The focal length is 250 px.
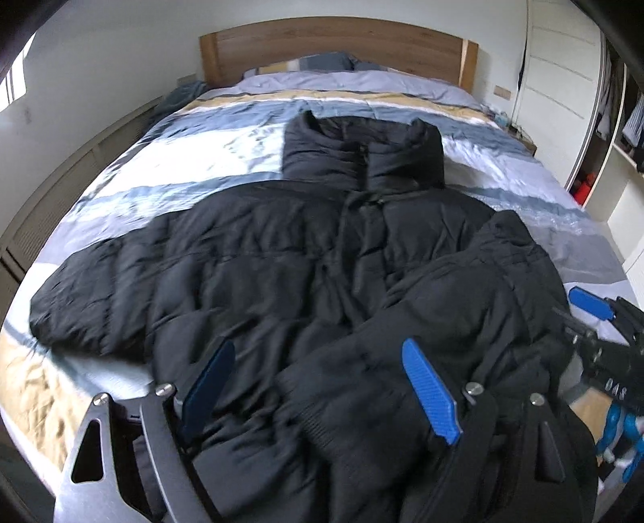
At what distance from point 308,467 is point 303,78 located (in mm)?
1465

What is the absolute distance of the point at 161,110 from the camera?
3.714 ft

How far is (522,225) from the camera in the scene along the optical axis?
241 millimetres

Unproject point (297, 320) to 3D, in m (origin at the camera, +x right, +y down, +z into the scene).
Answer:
(-0.018, 0.041, 0.203)

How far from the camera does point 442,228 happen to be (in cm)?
28.1

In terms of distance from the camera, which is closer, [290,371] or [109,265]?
[290,371]

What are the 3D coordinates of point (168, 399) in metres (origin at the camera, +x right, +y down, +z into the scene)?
(-0.050, 0.043, 0.064)

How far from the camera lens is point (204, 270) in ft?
0.825

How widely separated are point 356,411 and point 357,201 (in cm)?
25.1

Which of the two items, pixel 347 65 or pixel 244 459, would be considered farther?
pixel 347 65

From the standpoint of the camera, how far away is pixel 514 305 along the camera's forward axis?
161 mm

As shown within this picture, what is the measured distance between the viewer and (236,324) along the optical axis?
0.198 m

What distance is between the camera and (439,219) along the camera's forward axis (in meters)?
0.284

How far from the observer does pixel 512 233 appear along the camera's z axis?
216 millimetres

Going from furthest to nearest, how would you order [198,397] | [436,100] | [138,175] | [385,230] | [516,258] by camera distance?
1. [436,100]
2. [138,175]
3. [385,230]
4. [516,258]
5. [198,397]

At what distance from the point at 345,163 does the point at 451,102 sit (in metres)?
1.153

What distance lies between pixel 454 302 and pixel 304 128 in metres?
0.366
